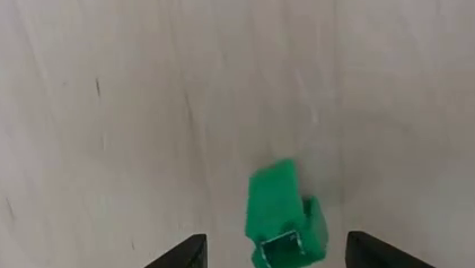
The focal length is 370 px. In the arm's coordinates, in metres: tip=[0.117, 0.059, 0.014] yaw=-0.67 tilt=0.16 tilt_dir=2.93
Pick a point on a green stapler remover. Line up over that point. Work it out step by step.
Green stapler remover: at (283, 227)
Spot straight below the gripper: (276, 246)
Offset right in the image ≈ 0.003 m
Offset up in the image ≈ 0.010 m
Image right, in the arm's axes = (cos(yaw), sin(yaw)) = (cos(-0.67), sin(-0.67)) = (0.784, -0.621)
Image up, in the arm's axes = (-sin(yaw), cos(yaw)) = (0.621, 0.784)
Move = offset right × image right + offset up × image up = 0.003 × (0.784, -0.621) + 0.010 × (0.621, 0.784) = (0.009, 0.006) m
Goal = tip + move = (0.117, 0.059) + (0.009, 0.006) = (0.126, 0.065) m
Distance to move = √(0.009² + 0.006²) = 0.011 m
Lined up before the move (within 0.02 m)? 0.011 < 0.02, so yes
